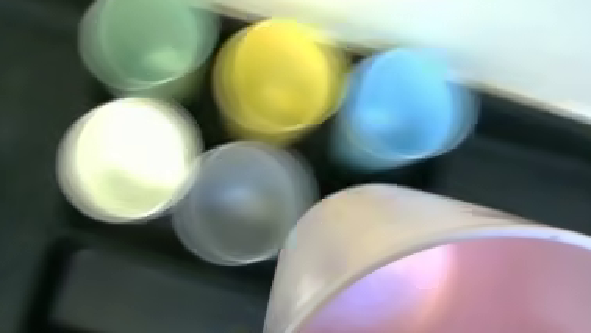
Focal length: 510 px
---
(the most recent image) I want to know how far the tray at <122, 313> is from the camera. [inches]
14.0 in.
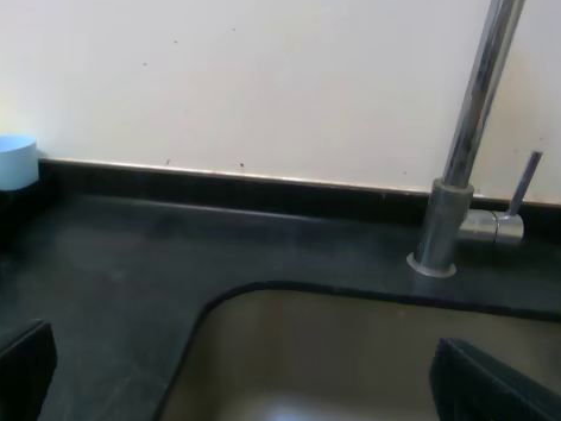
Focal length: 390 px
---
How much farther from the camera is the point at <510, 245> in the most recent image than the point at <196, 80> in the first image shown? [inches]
2.1 in.
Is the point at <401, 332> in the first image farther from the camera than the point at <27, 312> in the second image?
No.
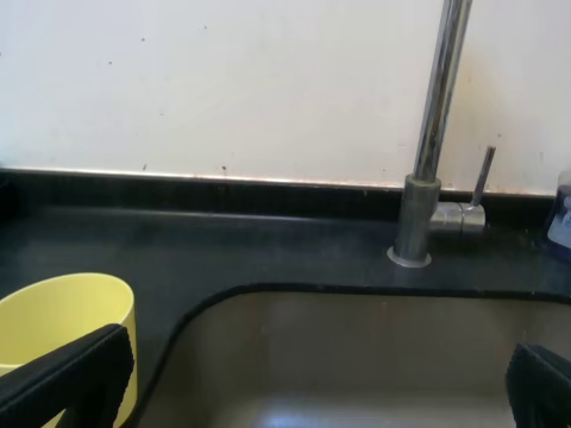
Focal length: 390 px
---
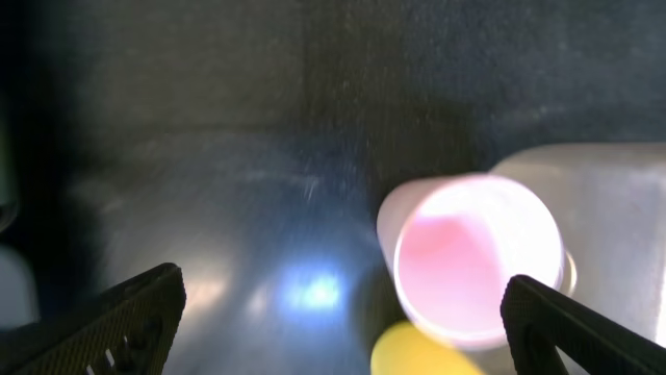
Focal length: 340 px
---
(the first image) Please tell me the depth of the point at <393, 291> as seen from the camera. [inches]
6.4 in.
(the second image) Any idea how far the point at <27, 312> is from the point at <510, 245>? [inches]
18.4 in.
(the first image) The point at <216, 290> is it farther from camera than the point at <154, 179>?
Yes.
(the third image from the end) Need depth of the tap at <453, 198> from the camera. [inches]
15.2 in.
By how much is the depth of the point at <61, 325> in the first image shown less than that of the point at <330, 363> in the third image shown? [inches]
3.5 in.
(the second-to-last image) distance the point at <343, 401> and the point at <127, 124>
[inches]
16.8 in.
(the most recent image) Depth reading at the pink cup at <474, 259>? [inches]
7.3 in.
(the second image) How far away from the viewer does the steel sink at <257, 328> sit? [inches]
16.1 in.
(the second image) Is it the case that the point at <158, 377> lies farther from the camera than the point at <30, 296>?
No.
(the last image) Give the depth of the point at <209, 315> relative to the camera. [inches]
8.8 in.
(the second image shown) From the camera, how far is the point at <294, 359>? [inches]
17.2 in.
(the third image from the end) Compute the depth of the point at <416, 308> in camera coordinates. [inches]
15.6 in.
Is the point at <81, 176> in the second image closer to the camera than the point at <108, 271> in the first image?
No.
